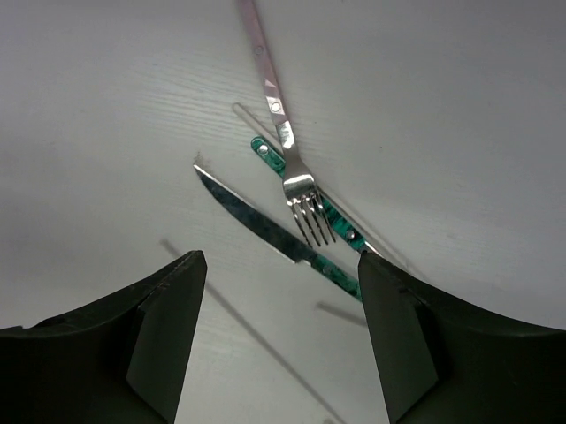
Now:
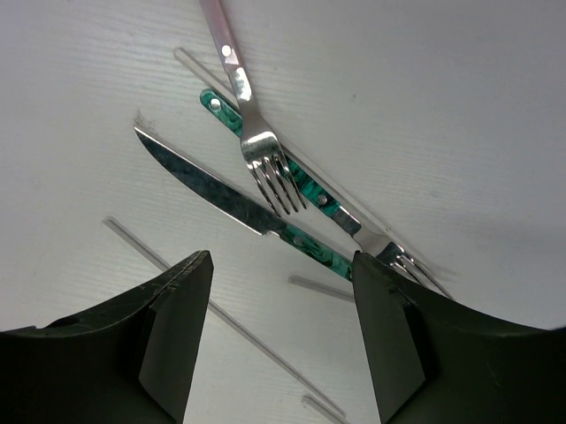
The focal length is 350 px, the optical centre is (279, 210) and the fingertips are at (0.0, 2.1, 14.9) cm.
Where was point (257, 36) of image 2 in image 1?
[301, 96]
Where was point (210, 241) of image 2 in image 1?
[248, 266]
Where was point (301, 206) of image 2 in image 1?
[331, 239]
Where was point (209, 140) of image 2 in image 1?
[255, 178]
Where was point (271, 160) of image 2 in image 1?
[308, 198]
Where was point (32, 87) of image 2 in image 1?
[117, 129]
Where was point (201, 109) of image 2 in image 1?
[251, 152]
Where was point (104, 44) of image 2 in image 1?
[177, 98]
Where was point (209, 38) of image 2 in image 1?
[262, 96]
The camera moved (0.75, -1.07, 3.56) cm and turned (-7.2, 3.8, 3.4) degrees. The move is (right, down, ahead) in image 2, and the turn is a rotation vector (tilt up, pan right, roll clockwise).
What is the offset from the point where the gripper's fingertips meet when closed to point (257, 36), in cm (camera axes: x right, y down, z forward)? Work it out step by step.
Same point in image 1: (301, 96)
Lens distortion: small
With the camera's turn undone = (301, 96) rotated by (7.2, -3.8, -3.4) degrees = (270, 45)
Parallax in x = 270 - 257 = 13 px
Pixels from centre = 270 - 279 = -9 px
Depth = (focal length * move right - pixels from centre * move ahead) / parallax = (350 * 0.75 - (-9) * 3.56) / 13 = (262.5 - (-32.04)) / 13 = 294.54 / 13 = 22.7 cm
Right of the camera = (x - centre x) * depth / focal length = (257 - 279) * 22.7 / 350 = -1.4 cm
Down from the camera = (y - centre y) * depth / focal length = (36 - 210) * 22.7 / 350 = -11.3 cm
Offset = (right, down, depth) - fingertips = (-1.4, -11.3, 22.7) - (0.0, 2.1, 14.9) = (-1.4, -13.4, 7.8) cm
Between the fingers? no
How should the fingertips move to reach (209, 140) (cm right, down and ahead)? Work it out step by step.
Same point in image 1: (255, 178)
Lens distortion: small
With the camera's turn undone = (255, 178) rotated by (7.2, -3.8, -3.4) degrees = (228, 135)
Parallax in x = 228 - 209 = 19 px
Pixels from centre = 228 - 279 = -51 px
Depth = (focal length * move right - pixels from centre * move ahead) / parallax = (350 * 0.75 - (-51) * 3.56) / 19 = (262.5 - (-181.56)) / 19 = 444.06 / 19 = 23.4 cm
Right of the camera = (x - centre x) * depth / focal length = (209 - 279) * 23.4 / 350 = -4.7 cm
Down from the camera = (y - centre y) * depth / focal length = (140 - 210) * 23.4 / 350 = -4.7 cm
Offset = (right, down, depth) - fingertips = (-4.7, -4.7, 23.4) - (0.0, 2.1, 14.9) = (-4.7, -6.8, 8.5) cm
Between the fingers? no
